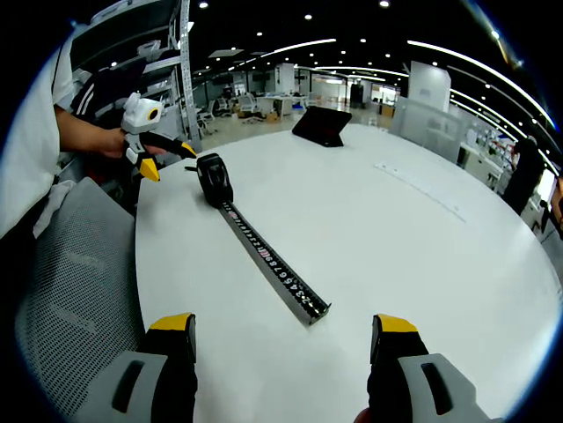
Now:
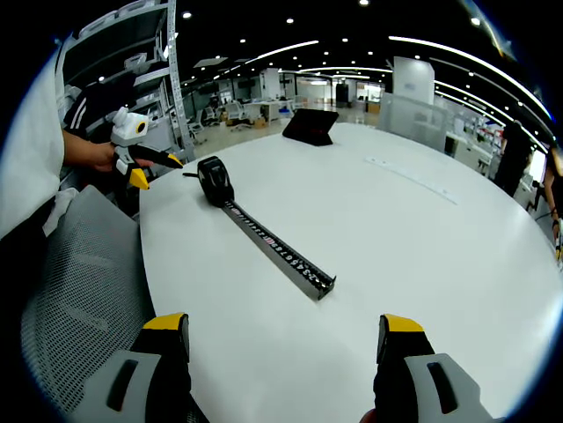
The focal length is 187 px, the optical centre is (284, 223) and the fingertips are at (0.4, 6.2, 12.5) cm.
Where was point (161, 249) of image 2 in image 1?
[155, 250]
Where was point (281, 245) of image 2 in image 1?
[276, 259]
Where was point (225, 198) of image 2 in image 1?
[223, 199]
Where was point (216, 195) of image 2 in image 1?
[214, 195]
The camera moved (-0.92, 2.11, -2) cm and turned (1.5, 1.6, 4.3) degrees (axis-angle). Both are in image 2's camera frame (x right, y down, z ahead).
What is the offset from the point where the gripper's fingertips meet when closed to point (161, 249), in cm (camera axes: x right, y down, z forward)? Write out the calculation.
Match in image 1: (155, 250)
Lens distortion: too large to triangulate
Estimated depth ≈ 26.5 cm
Right of the camera ≈ -20.9 cm
Down from the camera ≈ 4.4 cm
Offset = (right, down, depth) - fingertips = (-20.9, 4.4, 26.5) - (0.4, 6.2, 12.5) = (-21.3, -1.8, 14.0) cm
Would closing now pinch that exact spot? no
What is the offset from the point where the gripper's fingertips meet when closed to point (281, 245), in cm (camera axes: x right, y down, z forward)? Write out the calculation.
Match in image 1: (276, 259)
Lens distortion: small
Without the rotation = (276, 259) rotated by (-1.5, -1.6, -4.3) degrees = (274, 265)
Parallax in y = 265 - 245 = 20 px
Pixels from centre = 265 - 223 = 42 px
Depth = (focal length · move down - pixels from centre · move ahead) / parallax = (187 · 2.11 - 42 · (-2)) / 20 = (394.57 - (-84)) / 20 = 478.57 / 20 = 23.9 cm
Right of the camera = (x - centre x) · depth / focal length = (281 - 284) · 23.9 / 187 = -0.4 cm
Down from the camera = (y - centre y) · depth / focal length = (245 - 223) · 23.9 / 187 = 2.8 cm
Offset = (right, down, depth) - fingertips = (-0.4, 2.8, 23.9) - (0.4, 6.2, 12.5) = (-0.8, -3.4, 11.4) cm
Would closing now pinch that exact spot? no
